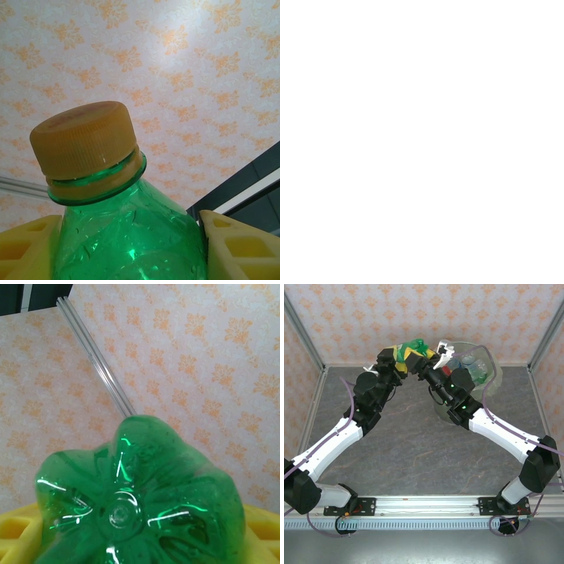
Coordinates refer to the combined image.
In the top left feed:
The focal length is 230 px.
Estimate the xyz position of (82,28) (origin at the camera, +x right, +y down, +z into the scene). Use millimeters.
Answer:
(-105, -202, 408)

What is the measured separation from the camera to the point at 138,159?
80 millimetres

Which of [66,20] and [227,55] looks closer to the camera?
[66,20]

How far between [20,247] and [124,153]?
0.044 metres

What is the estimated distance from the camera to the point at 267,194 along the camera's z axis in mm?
1999

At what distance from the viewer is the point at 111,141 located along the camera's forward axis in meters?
0.071

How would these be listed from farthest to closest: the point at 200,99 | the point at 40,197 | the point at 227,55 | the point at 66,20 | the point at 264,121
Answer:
1. the point at 40,197
2. the point at 264,121
3. the point at 200,99
4. the point at 227,55
5. the point at 66,20

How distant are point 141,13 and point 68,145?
0.395m

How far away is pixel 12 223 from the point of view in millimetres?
696

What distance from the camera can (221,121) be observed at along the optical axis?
0.587 metres

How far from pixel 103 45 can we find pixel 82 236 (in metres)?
0.421

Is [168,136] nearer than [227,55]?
No

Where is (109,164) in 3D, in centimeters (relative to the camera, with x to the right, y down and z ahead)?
(-1.0, 0.8, 7.1)

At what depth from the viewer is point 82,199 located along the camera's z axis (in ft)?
0.233

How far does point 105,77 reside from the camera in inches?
19.08

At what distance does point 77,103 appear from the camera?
0.533 metres

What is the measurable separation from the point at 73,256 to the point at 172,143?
1.917ft
